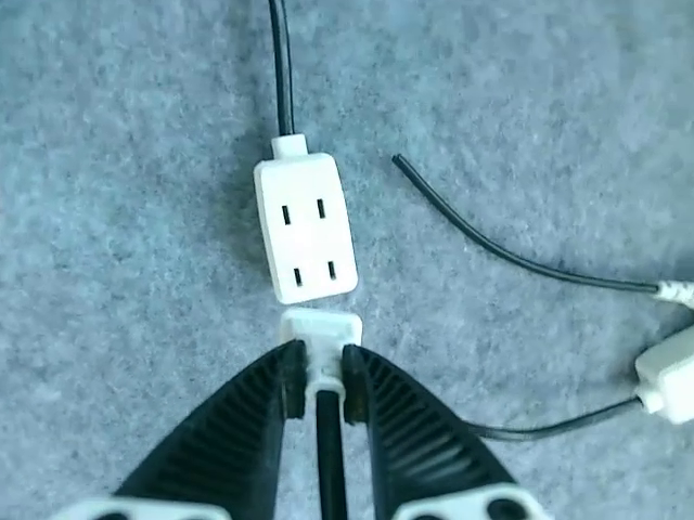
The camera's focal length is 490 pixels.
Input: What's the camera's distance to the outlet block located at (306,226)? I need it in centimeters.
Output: 16.4 centimeters
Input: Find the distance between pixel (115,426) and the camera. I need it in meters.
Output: 0.182 meters
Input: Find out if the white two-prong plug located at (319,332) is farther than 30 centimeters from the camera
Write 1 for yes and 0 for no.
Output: 0
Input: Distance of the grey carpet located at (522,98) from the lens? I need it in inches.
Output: 7.4 inches
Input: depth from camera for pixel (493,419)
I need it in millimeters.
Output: 211 millimeters
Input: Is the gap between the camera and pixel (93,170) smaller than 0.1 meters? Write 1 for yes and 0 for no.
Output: 0
